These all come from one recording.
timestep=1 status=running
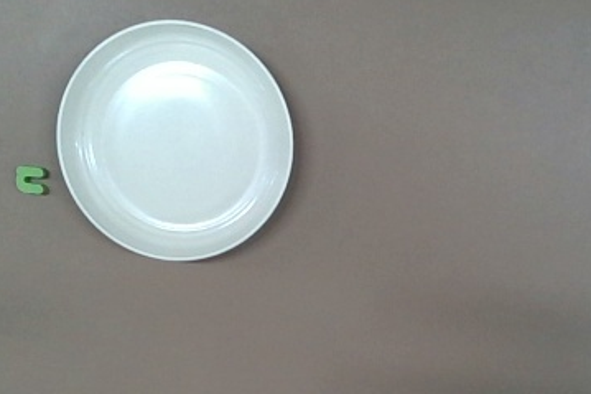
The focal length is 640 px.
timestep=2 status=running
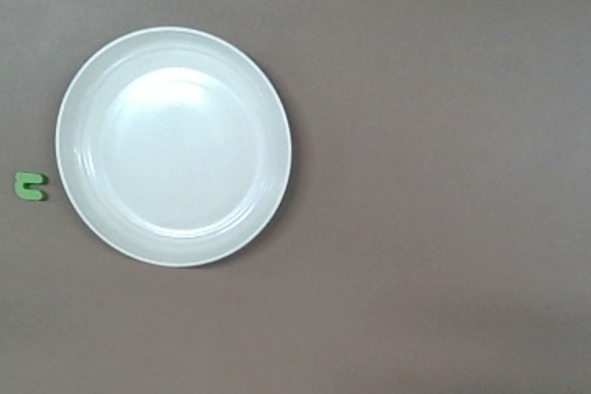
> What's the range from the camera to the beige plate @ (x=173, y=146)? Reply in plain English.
Approximately 21.8 inches.
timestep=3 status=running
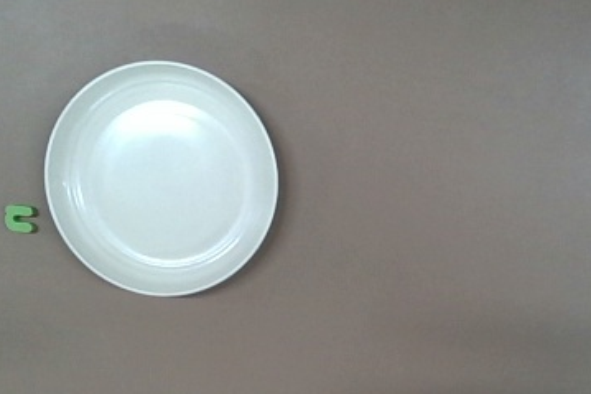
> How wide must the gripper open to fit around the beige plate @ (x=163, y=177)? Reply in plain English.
About 7.9 inches.
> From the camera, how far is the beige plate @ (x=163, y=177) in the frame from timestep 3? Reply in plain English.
Its depth is about 22.0 inches.
